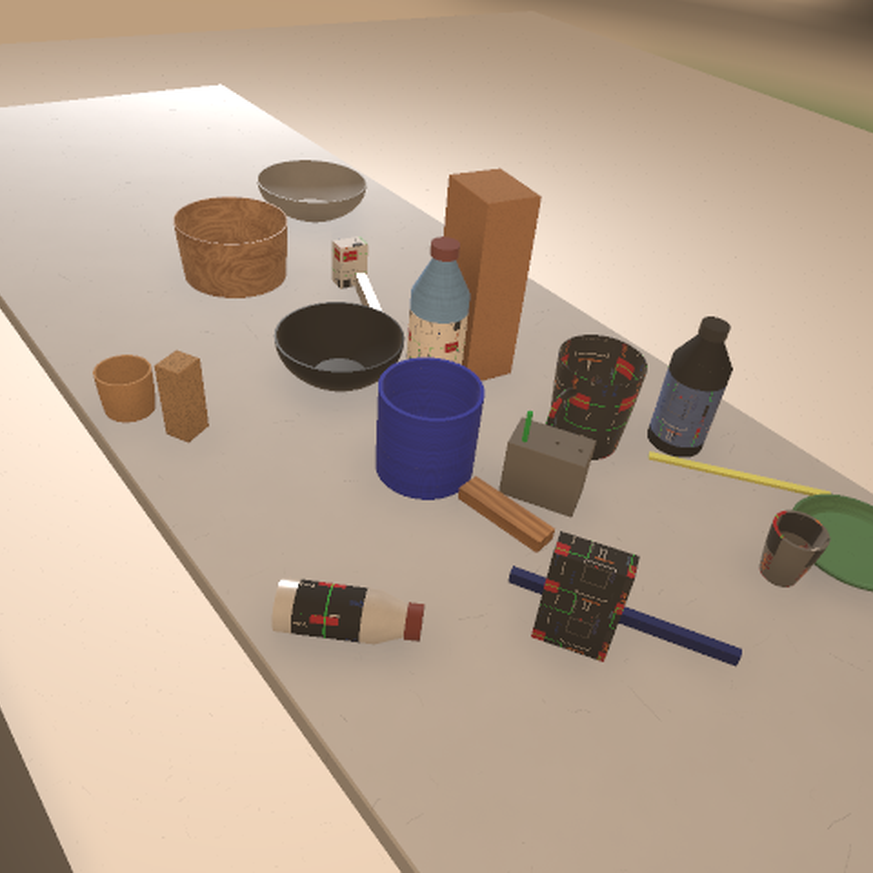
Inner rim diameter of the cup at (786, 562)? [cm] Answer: 4.5
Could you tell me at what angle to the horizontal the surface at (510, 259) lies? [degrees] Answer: 90
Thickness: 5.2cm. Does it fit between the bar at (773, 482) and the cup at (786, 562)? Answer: yes
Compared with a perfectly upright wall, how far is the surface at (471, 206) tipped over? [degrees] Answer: 1
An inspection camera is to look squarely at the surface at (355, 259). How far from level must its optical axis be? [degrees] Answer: 0
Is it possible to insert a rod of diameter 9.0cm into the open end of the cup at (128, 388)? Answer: no
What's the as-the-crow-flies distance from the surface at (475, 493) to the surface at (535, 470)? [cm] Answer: 6.4
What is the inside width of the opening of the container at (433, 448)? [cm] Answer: 9.5
